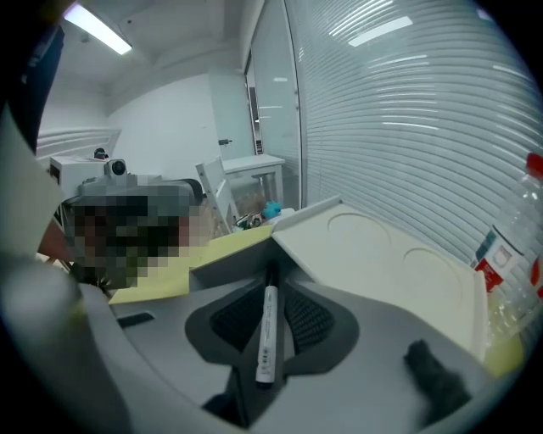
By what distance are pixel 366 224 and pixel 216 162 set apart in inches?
25.73

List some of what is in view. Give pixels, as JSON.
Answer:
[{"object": "white marker", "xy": [265, 335]}]

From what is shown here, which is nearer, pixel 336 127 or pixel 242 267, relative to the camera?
pixel 242 267

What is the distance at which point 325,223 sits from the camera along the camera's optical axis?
16.3 cm

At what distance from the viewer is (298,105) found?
0.604 metres

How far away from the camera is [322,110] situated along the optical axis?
1.589 ft

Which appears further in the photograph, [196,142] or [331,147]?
[196,142]

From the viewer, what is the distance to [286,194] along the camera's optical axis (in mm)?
1218

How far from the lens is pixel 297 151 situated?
2.603 ft

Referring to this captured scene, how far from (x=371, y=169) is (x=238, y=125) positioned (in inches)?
89.95

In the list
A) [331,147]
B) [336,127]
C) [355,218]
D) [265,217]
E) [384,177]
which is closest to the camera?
[355,218]

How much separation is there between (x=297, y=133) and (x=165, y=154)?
2.484m

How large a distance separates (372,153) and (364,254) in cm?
42.8

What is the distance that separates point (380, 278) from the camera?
88mm

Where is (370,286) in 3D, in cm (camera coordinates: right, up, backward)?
(8.3, -6.0, -8.5)

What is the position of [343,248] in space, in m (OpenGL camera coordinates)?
(0.075, -0.035, -0.124)

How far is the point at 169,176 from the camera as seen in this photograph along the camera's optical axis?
2.038 metres

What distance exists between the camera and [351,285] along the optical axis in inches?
3.53
